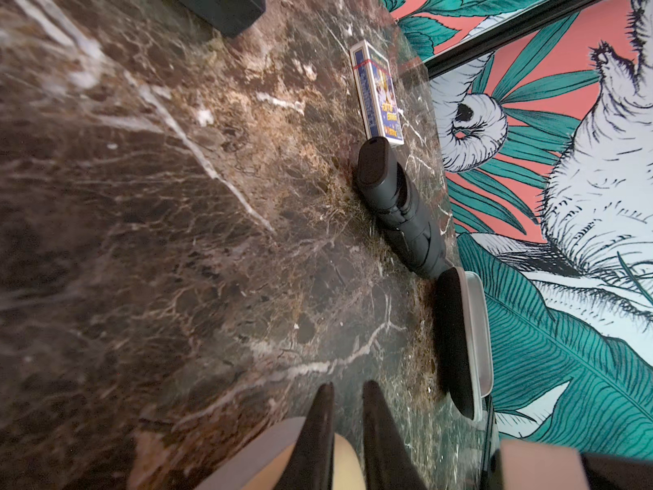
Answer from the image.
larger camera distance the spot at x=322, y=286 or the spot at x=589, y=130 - the spot at x=589, y=130
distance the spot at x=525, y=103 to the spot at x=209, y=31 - 0.652 m
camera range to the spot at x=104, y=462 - 0.090 m
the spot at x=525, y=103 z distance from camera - 0.544 m
